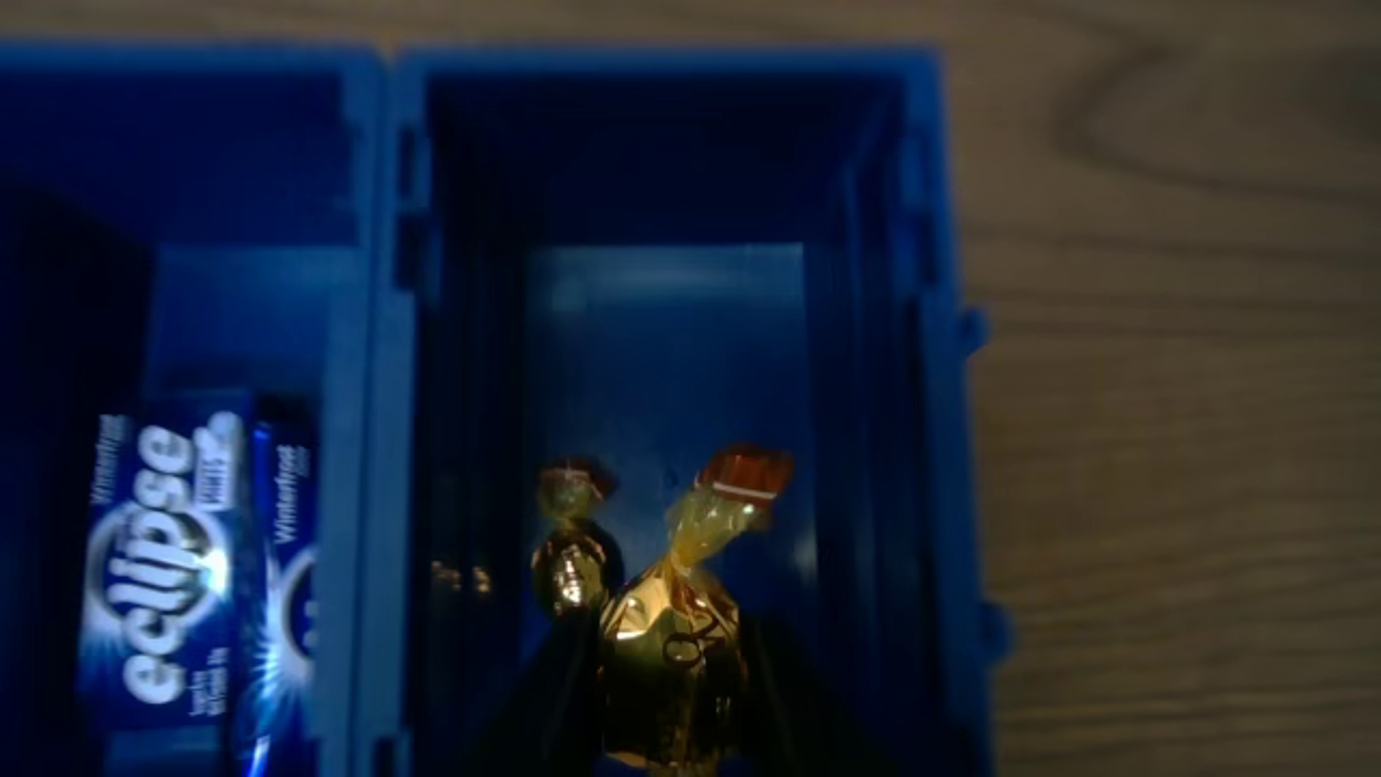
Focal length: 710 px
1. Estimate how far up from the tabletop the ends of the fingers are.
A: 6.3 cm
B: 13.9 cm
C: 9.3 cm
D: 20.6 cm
C
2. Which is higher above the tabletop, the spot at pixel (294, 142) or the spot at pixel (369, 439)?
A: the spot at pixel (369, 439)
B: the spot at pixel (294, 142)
A
